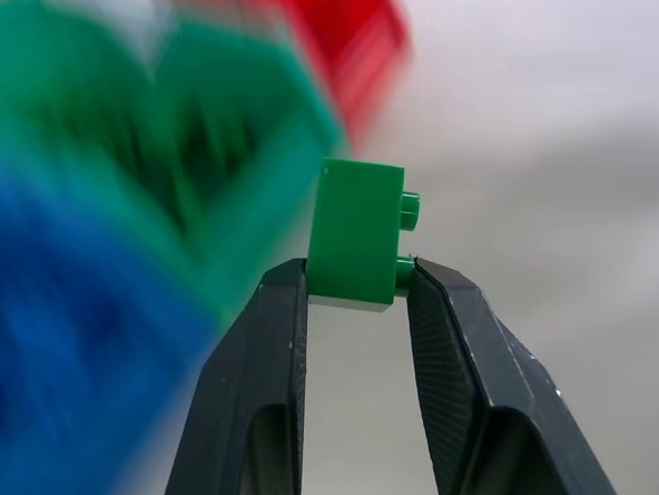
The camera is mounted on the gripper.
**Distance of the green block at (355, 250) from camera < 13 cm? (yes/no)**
yes

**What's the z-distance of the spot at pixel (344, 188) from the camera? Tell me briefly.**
Maybe 10 cm.

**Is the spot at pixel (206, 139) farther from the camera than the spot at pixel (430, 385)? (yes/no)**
yes

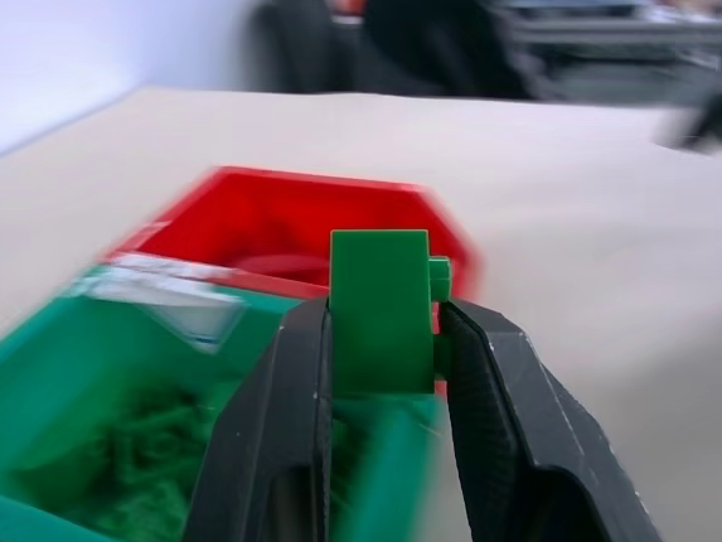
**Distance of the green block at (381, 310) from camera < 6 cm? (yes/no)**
no

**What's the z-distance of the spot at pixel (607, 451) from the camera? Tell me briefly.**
Maybe 6 cm.

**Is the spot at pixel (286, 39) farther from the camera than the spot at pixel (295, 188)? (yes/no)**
yes

